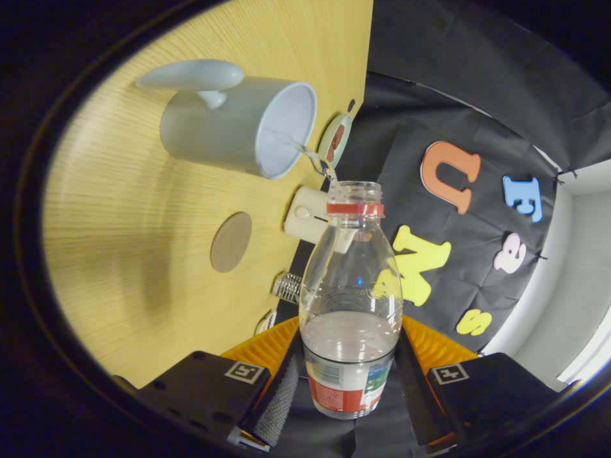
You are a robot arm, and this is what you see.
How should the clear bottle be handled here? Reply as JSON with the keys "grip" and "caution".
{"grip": "Hold it gently but firmly around the body without squeezing it", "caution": "Keep the open mouth upright so the liquid does not spill"}
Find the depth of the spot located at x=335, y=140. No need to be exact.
About 0.56 m
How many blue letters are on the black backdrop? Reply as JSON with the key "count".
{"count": 1}
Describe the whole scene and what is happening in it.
A gripper with orange and black fingers holds a clear bottle while liquid pours into it from a tilted light grey mug. A light wooden surface with a round brown disc on it and a few small items near its edge lies to one side. Behind is a black backdrop decorated with colourful letter shapes.
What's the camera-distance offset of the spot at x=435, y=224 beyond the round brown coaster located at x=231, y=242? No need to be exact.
About 0.45 m
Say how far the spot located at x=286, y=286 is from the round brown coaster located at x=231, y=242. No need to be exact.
About 0.35 m
